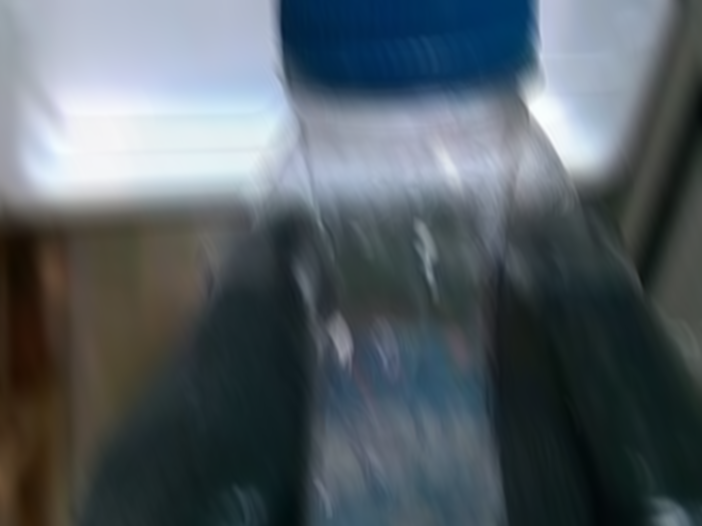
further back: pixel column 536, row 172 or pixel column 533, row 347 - Pixel column 536, row 172
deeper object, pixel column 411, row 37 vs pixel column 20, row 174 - Pixel column 20, row 174
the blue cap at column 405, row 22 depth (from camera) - 8.2 cm
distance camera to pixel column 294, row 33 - 9.0 cm
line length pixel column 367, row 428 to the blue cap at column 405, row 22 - 4.6 cm
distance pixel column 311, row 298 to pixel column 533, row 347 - 2.1 cm
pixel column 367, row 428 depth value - 10.1 cm
